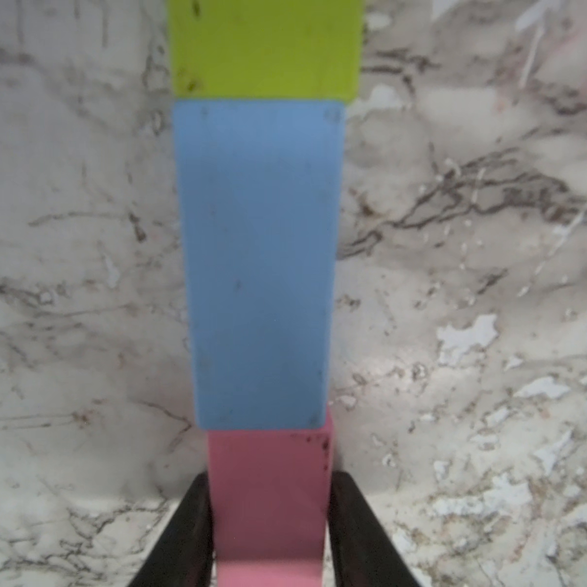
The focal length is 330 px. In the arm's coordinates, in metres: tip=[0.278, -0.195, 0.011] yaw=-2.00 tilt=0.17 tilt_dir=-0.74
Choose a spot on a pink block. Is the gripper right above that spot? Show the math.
Pink block: at (269, 467)
Going straight down, the gripper lands at: (269, 485)
Gap right in the picture ≈ -0.001 m
Gap up in the picture ≈ 0.021 m
Picture right, in the arm's axes = (cos(yaw), sin(yaw)) = (cos(-2.00), sin(-2.00)) = (-0.416, -0.909)
Picture up, in the arm's axes = (-sin(yaw), cos(yaw)) = (0.909, -0.416)
Move = gap right × picture right + gap up × picture up = -0.001 × (-0.416, -0.909) + 0.021 × (0.909, -0.416) = (0.020, -0.008) m
Goal = tip + move = (0.278, -0.195) + (0.020, -0.008) = (0.298, -0.203) m
Length of the move = √(0.020² + (-0.008)²) = 0.022 m
Lined up (within 0.02 m)? 0.022 ≥ 0.02, so no
